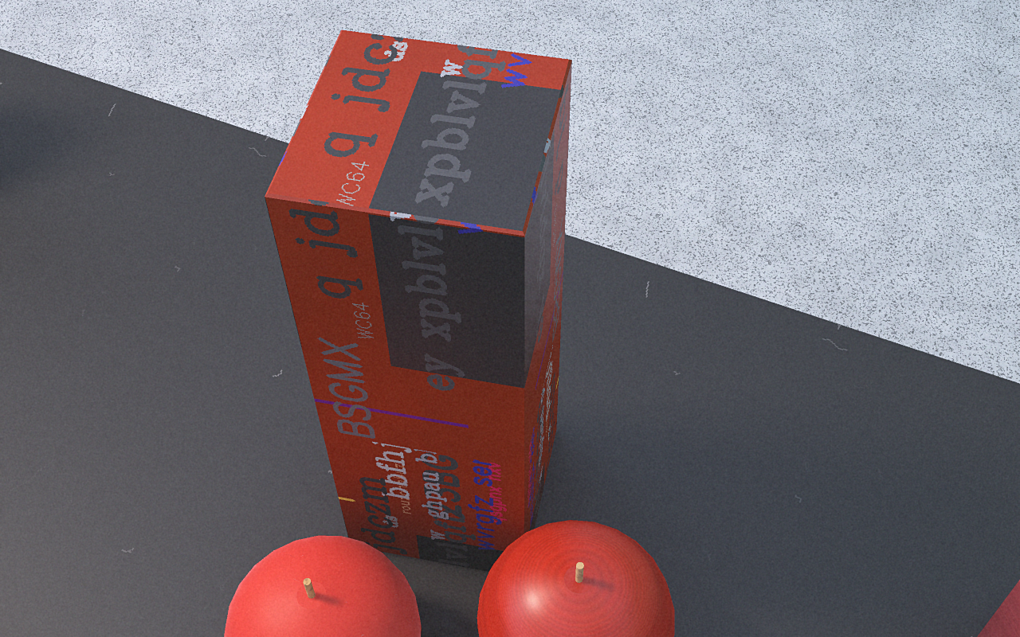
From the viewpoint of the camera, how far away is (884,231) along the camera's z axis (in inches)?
56.41

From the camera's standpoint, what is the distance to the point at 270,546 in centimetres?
47.5

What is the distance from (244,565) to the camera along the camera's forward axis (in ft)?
1.541

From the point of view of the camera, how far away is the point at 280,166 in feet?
1.056

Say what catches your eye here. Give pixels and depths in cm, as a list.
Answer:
- box (430, 285): 33.1 cm

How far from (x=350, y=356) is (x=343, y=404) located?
2.9 cm

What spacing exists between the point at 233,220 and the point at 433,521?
0.707ft

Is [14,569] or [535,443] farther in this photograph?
[14,569]

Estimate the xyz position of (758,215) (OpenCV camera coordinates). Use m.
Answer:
(0.302, -0.125, 1.450)

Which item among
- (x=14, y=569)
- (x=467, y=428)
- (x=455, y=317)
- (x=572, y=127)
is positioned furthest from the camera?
(x=572, y=127)

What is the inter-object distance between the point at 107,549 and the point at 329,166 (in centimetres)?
23.1

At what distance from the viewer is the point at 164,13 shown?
169.8 centimetres

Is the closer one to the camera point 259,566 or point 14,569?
point 259,566

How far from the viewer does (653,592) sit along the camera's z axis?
403 mm

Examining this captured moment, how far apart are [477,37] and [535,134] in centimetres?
137.7

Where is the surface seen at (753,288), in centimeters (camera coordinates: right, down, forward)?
(28.2, -3.5, 138.0)

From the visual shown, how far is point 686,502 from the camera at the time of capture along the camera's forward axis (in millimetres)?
486

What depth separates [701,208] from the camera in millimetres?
1459
